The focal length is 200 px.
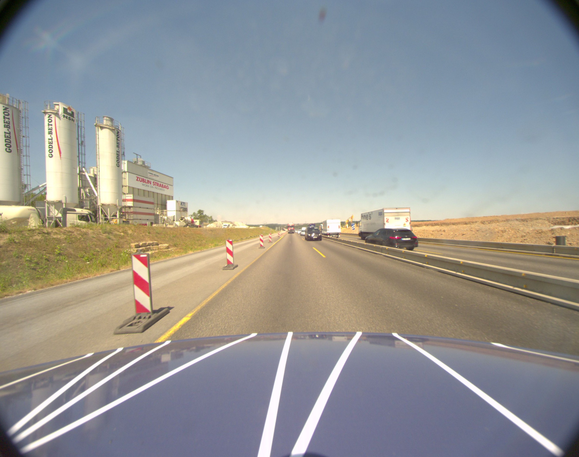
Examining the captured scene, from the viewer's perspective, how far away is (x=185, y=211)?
60373 millimetres

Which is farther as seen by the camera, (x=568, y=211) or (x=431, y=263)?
(x=568, y=211)

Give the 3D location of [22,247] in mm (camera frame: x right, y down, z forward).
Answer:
(-12503, 787, 9479)

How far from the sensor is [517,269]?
740 cm

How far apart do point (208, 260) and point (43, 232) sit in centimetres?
892

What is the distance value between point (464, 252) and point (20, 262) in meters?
22.3

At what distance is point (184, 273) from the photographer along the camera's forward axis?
332 inches

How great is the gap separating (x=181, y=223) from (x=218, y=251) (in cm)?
4184

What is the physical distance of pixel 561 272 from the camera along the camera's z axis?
267 inches

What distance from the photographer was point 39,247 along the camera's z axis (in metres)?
10.1

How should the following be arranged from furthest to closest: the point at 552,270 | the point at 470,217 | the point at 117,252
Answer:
the point at 470,217 → the point at 117,252 → the point at 552,270

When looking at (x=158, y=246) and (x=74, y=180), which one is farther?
(x=74, y=180)

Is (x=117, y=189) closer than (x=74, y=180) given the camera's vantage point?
No

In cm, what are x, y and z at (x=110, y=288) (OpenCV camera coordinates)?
(-572, 184, 645)

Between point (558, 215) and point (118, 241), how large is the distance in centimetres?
5647

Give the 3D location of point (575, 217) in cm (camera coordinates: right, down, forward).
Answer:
(4098, -191, 2927)

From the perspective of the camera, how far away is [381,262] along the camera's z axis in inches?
379

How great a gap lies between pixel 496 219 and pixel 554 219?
8.98 meters

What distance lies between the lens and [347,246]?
17.4 metres

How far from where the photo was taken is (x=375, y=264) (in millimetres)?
9044

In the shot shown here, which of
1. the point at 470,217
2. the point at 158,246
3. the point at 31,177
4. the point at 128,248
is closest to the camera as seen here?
the point at 128,248

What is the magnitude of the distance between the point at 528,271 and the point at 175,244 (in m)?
23.2

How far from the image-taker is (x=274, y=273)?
777 cm
